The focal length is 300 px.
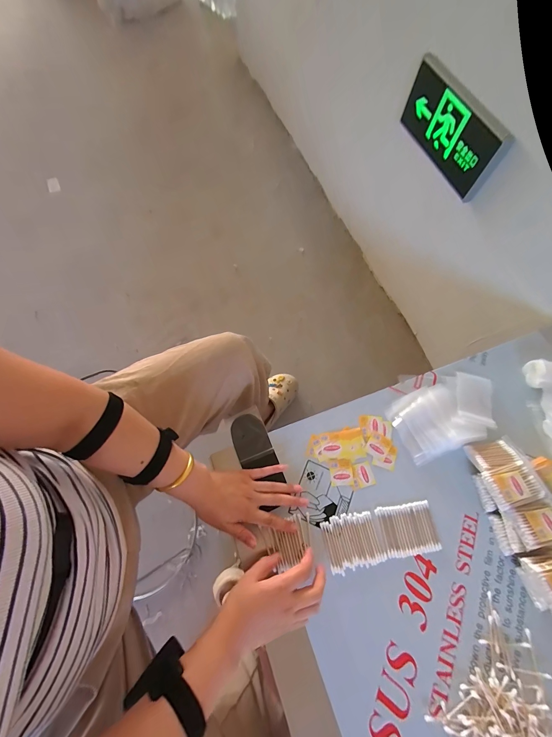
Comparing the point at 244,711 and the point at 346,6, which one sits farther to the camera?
the point at 346,6

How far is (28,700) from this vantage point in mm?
255

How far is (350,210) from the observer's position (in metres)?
1.319

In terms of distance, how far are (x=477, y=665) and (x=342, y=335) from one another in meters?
0.977

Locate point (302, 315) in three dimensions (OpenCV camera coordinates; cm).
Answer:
(10.9, -21.9, 125.6)

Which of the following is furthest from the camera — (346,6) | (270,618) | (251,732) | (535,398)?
(346,6)

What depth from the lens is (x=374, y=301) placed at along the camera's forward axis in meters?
1.198

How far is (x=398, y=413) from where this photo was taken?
1.837 feet

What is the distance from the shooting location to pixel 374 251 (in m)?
1.240

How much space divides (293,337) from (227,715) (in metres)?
1.019

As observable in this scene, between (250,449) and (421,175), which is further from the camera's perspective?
(421,175)

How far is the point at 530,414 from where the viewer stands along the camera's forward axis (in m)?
0.563

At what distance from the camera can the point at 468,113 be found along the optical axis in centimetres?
65.3

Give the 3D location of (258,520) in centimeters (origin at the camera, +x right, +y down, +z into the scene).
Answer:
(-2.7, 23.2, 46.4)

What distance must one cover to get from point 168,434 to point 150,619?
686 mm

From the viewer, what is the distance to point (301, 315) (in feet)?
4.120

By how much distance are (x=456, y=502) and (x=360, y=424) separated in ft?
0.654

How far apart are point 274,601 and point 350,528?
0.164 m

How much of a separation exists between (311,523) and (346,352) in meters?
0.801

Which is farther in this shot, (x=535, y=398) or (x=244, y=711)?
(x=535, y=398)

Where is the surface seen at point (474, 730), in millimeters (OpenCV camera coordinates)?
(255, 465, 388)

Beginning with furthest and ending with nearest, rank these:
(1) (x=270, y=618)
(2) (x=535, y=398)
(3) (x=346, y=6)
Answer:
(3) (x=346, y=6) > (2) (x=535, y=398) > (1) (x=270, y=618)

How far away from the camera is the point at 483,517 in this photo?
492 mm
